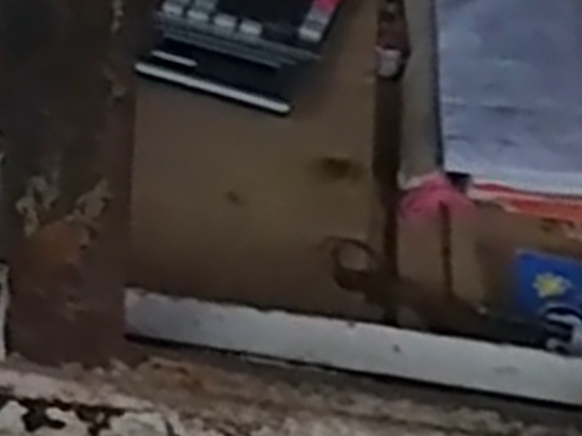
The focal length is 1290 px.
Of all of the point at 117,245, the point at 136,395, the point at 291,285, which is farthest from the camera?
the point at 291,285

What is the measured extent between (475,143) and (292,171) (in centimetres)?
10.7

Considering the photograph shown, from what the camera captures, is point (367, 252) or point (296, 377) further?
point (367, 252)

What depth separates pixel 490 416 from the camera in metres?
0.54

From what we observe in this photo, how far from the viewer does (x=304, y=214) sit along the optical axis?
71.1 centimetres

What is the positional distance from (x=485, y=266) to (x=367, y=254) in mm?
73

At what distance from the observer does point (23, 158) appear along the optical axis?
45.4cm

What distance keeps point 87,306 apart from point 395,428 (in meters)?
0.14

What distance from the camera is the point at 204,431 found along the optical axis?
0.54 metres

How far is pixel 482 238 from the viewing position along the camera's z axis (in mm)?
745

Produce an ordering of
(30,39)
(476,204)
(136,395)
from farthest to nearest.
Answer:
(476,204) > (136,395) > (30,39)

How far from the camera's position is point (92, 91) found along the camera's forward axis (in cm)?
42.9

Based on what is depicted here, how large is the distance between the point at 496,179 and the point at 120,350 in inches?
11.26

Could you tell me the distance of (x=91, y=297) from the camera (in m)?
0.51

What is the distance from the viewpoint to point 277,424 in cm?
54.6

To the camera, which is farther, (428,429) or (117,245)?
(428,429)

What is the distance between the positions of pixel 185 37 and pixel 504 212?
21.7cm

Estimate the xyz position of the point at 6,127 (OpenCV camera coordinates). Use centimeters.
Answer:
(-9.9, -3.1, 44.5)

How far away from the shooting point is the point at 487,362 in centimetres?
59.0

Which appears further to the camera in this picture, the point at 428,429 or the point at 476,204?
the point at 476,204

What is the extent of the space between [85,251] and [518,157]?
33.2 centimetres

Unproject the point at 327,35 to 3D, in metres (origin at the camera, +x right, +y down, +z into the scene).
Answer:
(0.022, -0.113, 0.804)

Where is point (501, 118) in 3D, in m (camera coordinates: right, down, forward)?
(0.121, -0.058, 0.764)
